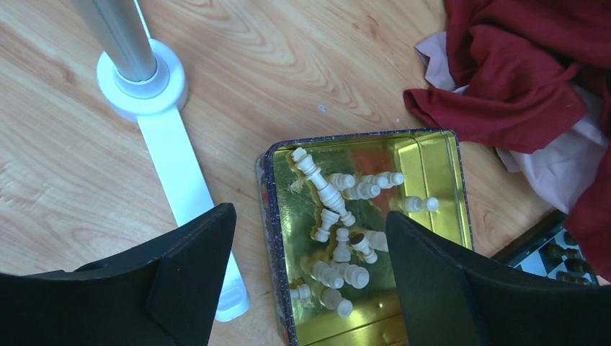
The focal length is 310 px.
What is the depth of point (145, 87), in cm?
20.4
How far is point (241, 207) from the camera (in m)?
0.259
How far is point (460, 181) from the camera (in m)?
0.273
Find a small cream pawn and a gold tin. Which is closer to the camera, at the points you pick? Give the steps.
Small cream pawn: at (331, 299), depth ≈ 26.1 cm
Gold tin: at (418, 153), depth ≈ 31.7 cm
Compare the depths: 26.1 < 31.7
Answer: small cream pawn
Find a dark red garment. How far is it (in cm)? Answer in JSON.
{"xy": [527, 46], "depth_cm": 27.1}
